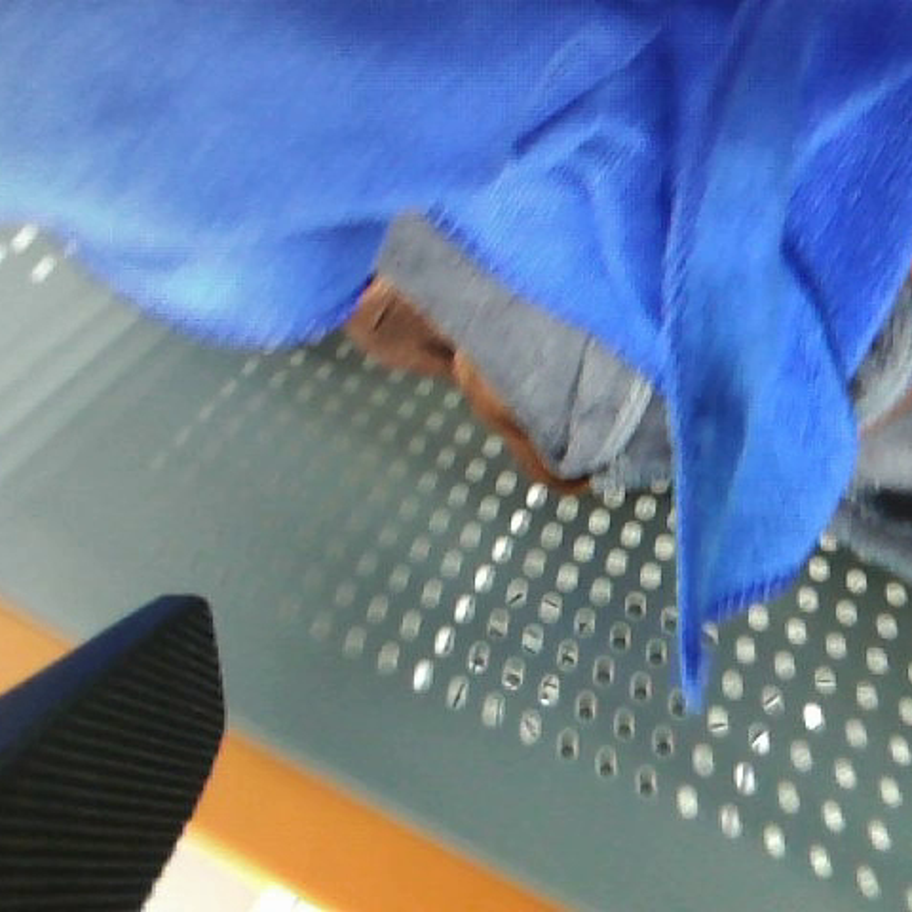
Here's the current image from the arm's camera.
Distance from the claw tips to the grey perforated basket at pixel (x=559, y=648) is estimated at 13.5 centimeters.
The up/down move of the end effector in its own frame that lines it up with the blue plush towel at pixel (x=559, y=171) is 4.8 centimeters up.
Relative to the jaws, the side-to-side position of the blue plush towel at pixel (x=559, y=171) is 0.5 centimeters to the left.
